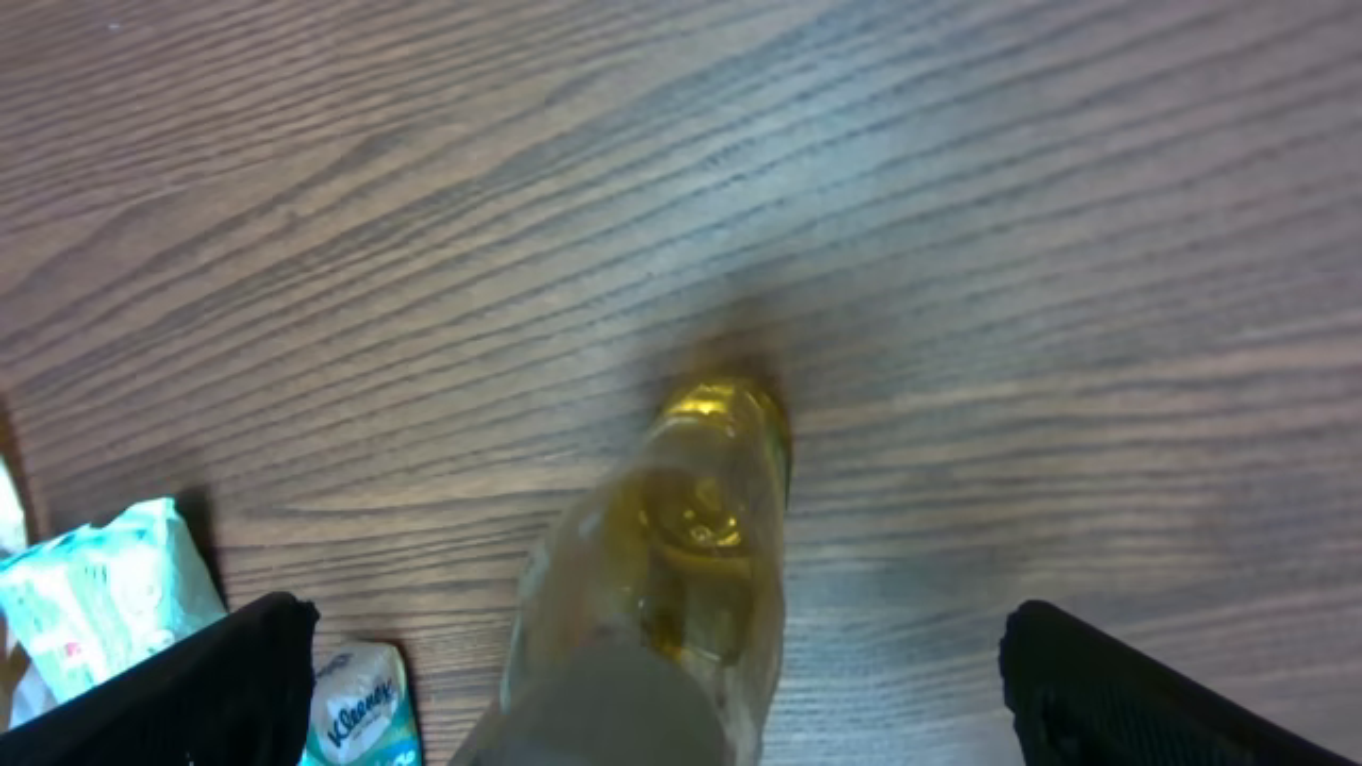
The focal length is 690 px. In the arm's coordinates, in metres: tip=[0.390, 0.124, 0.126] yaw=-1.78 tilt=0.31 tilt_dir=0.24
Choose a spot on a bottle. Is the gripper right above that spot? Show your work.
Bottle: pixel (641, 673)
Going straight down, the gripper lands at: (673, 632)
Gap right in the picture ~ -0.002 m
Gap up in the picture ~ 0.003 m
Picture right, in the arm's axes = (cos(yaw), sin(yaw)) = (cos(-1.78), sin(-1.78)) = (-0.208, -0.978)
Picture up, in the arm's axes = (-sin(yaw), cos(yaw)) = (0.978, -0.208)
Move = gap right * picture right + gap up * picture up = -0.002 * (-0.208, -0.978) + 0.003 * (0.978, -0.208) = (0.003, 0.001) m
Target = tip + move = (0.390, 0.124) + (0.003, 0.001) = (0.393, 0.125) m
Length of the move = sqrt(0.003**2 + 0.001**2) = 0.003 m
Lined up (within 0.02 m)? 0.003 < 0.02, so yes
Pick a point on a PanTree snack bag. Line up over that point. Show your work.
PanTree snack bag: pixel (362, 724)
Going straight down, the gripper lands at: (673, 632)
Gap right in the picture ~ -0.121 m
Gap up in the picture ~ -0.100 m
Picture right, in the arm's axes = (cos(yaw), sin(yaw)) = (cos(-1.78), sin(-1.78)) = (-0.208, -0.978)
Picture up, in the arm's axes = (-sin(yaw), cos(yaw)) = (0.978, -0.208)
Move = gap right * picture right + gap up * picture up = -0.121 * (-0.208, -0.978) + (-0.100) * (0.978, -0.208) = (-0.073, 0.139) m
Target = tip + move = (0.390, 0.124) + (-0.073, 0.139) = (0.317, 0.263) m
Length of the move = sqrt((-0.073)**2 + 0.139**2) = 0.157 m
Lined up before the move (within 0.02 m)? 0.157 >= 0.02, so no
